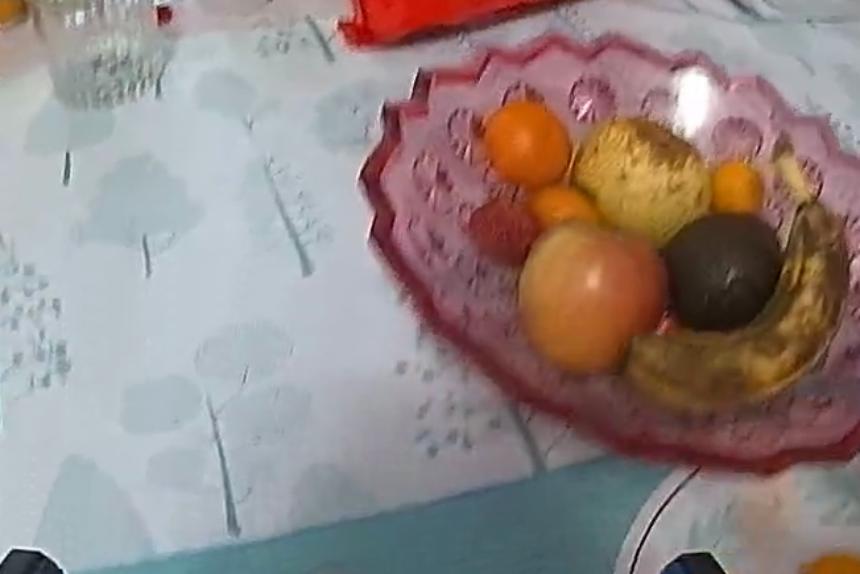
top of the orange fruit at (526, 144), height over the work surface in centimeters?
6.3 centimetres
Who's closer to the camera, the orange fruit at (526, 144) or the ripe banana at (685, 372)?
The ripe banana
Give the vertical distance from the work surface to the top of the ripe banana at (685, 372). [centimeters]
7.0 centimetres
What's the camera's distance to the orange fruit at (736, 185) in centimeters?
37.7 centimetres
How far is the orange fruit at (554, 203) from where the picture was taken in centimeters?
37.2 centimetres
